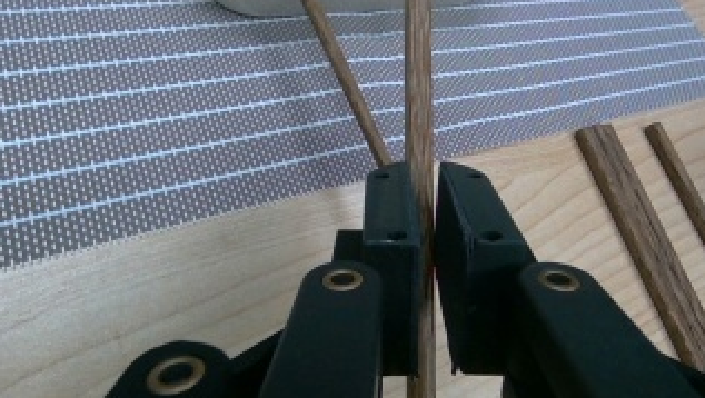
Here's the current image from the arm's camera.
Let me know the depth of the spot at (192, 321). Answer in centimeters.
13.9 cm
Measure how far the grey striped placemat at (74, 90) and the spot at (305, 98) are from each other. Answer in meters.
0.076 m
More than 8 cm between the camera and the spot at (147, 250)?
Yes
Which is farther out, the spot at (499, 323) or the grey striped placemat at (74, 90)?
The grey striped placemat at (74, 90)
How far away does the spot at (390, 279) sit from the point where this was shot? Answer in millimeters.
78 mm
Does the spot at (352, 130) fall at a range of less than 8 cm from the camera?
No
